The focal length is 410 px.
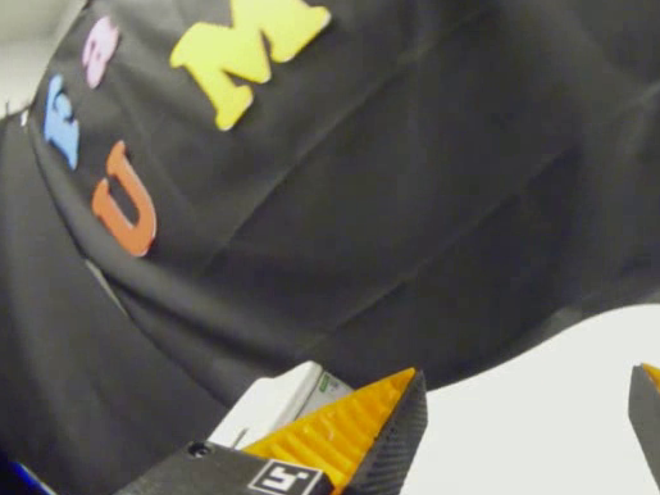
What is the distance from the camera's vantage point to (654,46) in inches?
20.76

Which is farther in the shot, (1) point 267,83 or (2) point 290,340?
(2) point 290,340

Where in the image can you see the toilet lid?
(533, 475)

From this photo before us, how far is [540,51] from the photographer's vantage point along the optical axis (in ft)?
2.237

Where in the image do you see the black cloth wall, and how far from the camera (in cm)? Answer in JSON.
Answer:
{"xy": [469, 167], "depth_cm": 84.0}

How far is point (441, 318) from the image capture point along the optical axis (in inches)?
40.86

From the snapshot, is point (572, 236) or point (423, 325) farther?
point (423, 325)

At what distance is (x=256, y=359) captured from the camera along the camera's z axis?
4.405ft

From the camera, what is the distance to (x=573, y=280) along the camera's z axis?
869 millimetres

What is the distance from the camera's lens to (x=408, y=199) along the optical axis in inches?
36.21

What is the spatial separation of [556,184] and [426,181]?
293mm

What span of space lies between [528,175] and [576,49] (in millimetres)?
338

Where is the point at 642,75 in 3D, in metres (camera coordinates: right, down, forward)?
(0.592, -0.411, 0.582)

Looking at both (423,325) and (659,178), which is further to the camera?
(423,325)

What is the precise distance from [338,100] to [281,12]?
29.7 cm

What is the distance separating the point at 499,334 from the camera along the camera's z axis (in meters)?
1.003

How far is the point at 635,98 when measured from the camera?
0.621 metres

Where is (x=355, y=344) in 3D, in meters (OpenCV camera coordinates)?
(0.056, 0.315, 1.177)

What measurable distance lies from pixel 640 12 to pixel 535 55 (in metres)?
0.252
